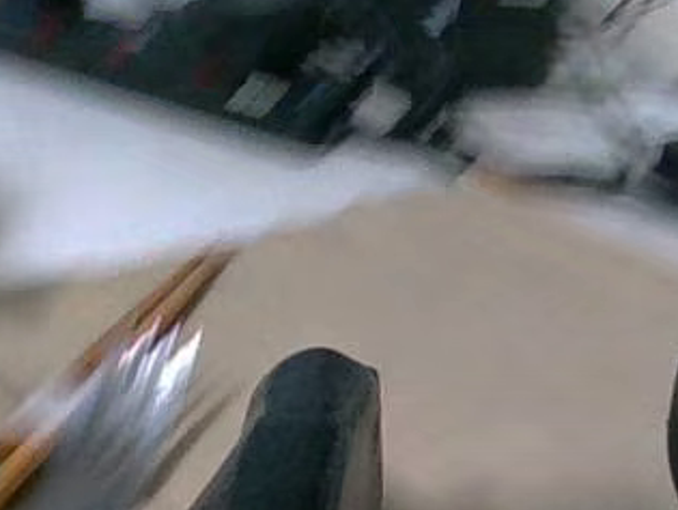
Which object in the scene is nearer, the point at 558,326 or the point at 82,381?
the point at 82,381

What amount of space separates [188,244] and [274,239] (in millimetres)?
34

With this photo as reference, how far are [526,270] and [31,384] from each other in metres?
0.195

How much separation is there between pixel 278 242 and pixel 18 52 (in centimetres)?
24.1

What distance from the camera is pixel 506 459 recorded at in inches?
9.53

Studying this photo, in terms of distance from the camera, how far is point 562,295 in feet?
1.101

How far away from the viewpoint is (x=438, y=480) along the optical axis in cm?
23.2

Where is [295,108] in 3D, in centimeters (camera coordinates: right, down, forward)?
(-2.1, -7.5, 45.5)

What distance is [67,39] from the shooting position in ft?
1.672

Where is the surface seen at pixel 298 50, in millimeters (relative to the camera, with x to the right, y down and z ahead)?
(-21, -108, 474)

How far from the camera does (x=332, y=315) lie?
0.304 m

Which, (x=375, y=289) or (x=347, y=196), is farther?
(x=347, y=196)

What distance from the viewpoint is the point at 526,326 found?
0.312 m

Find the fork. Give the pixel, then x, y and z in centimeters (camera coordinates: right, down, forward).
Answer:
(97, 435), at (-6.2, 4.7, 23.2)

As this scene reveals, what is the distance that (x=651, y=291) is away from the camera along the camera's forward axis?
1.140 feet

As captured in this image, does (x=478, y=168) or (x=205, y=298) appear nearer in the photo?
(x=205, y=298)

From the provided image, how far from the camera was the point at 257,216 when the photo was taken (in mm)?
372

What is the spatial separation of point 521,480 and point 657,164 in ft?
0.930
